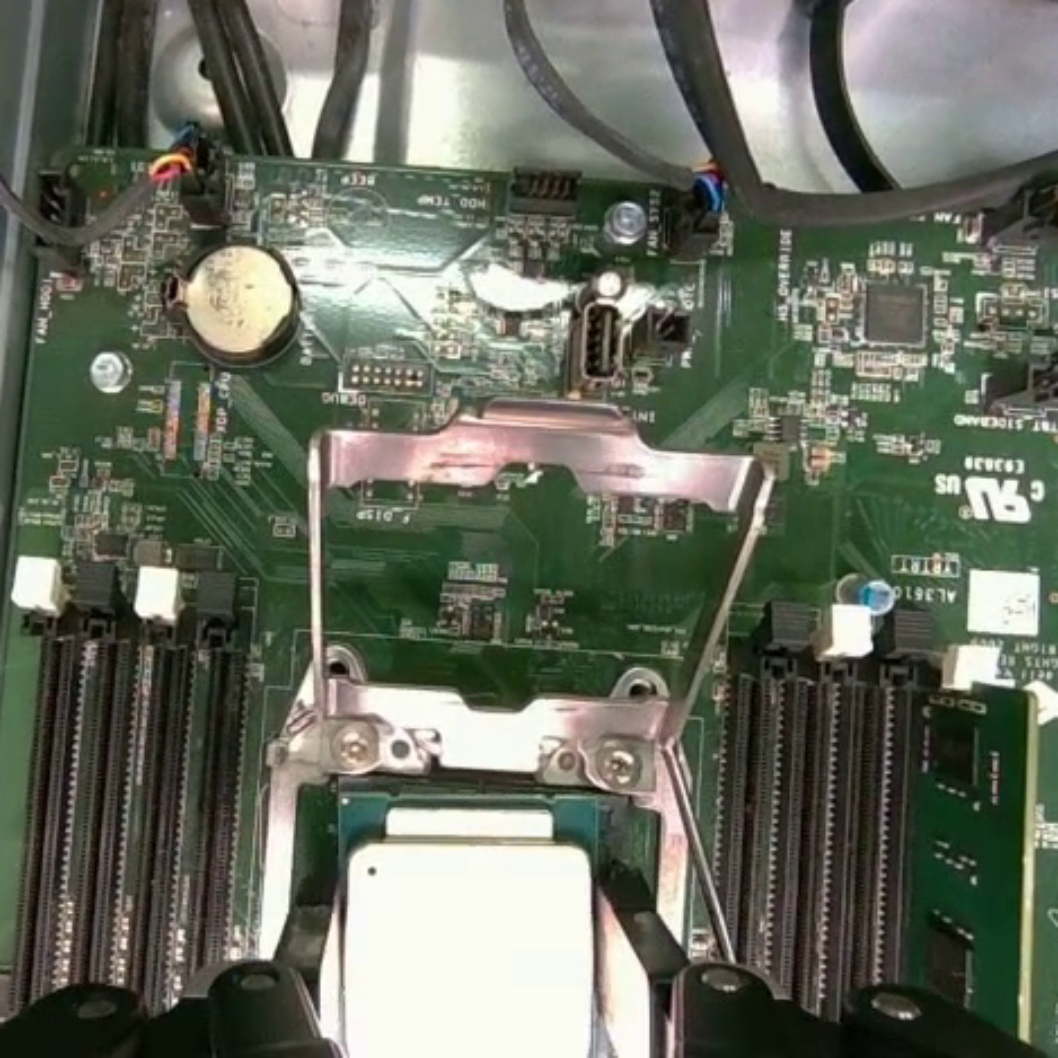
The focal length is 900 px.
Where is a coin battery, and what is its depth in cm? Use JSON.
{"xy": [240, 303], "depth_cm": 16.3}
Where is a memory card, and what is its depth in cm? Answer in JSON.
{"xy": [973, 858], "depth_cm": 13.9}
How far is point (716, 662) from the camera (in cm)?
16.4
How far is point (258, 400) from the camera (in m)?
0.167
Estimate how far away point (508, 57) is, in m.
0.186
